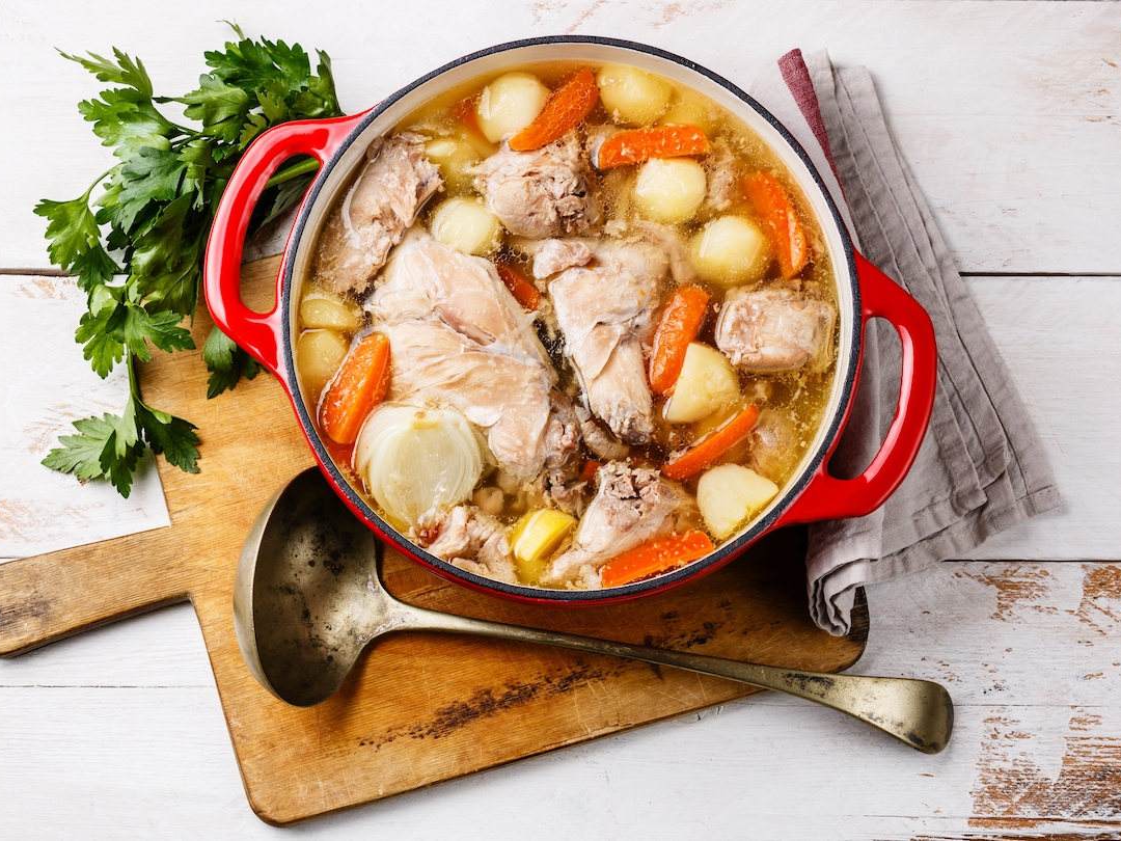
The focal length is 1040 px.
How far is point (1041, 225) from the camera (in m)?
0.556
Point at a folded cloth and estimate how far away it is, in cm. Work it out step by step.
Location: (972, 373)
Edge pixels: (845, 69), (944, 560)
Size in pixels = sqrt((944 - 845)**2 + (560 - 69)**2) = 501 px
Physical size ~ 24.8 cm
Distance from the camera = focal length * physical size / size in pixels = 1040 * 24.8 / 501 = 51.5 cm
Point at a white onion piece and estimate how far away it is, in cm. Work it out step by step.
Location: (417, 460)
Edge pixels: (356, 458), (484, 463)
Size in pixels = sqrt((484 - 356)**2 + (463 - 458)**2) = 128 px
Physical size ~ 5.5 cm
Distance from the camera = focal length * physical size / size in pixels = 1040 * 5.5 / 128 = 44.7 cm
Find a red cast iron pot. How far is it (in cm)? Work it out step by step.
Location: (492, 61)
Edge pixels: (224, 198), (928, 404)
Size in pixels = sqrt((928 - 224)**2 + (404 - 198)**2) = 734 px
Physical size ~ 31.5 cm
Distance from the camera = focal length * physical size / size in pixels = 1040 * 31.5 / 734 = 44.6 cm
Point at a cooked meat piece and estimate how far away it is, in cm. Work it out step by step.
Location: (455, 296)
Edge pixels: (387, 265), (549, 360)
Size in pixels = sqrt((549 - 387)**2 + (360 - 265)**2) = 188 px
Physical size ~ 8.3 cm
Distance from the camera = focal length * physical size / size in pixels = 1040 * 8.3 / 188 = 45.9 cm
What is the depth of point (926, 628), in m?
0.539
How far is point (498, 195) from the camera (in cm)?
46.4
